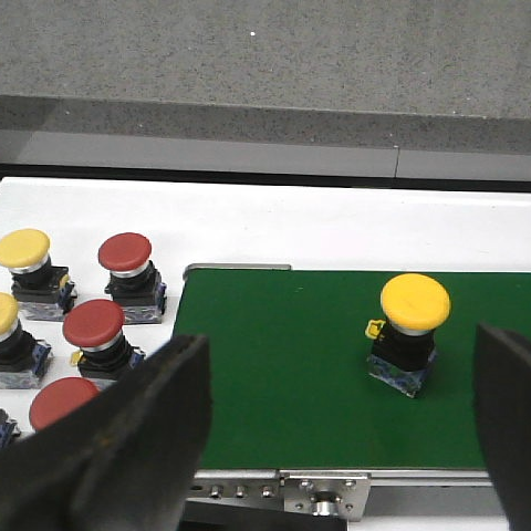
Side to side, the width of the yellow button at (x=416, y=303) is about 38 millimetres.
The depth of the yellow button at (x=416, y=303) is 301 millimetres.
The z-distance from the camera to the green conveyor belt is 334 millimetres.
